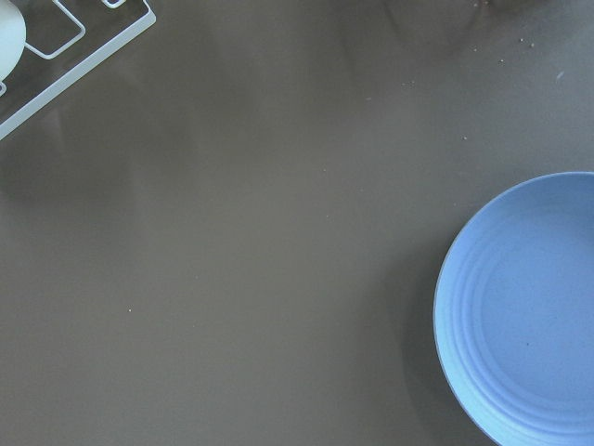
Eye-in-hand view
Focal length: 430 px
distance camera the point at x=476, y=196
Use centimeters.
36.2 centimeters or so.

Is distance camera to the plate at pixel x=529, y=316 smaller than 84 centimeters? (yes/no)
Yes

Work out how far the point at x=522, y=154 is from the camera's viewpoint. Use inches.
Looks like 14.3 inches.

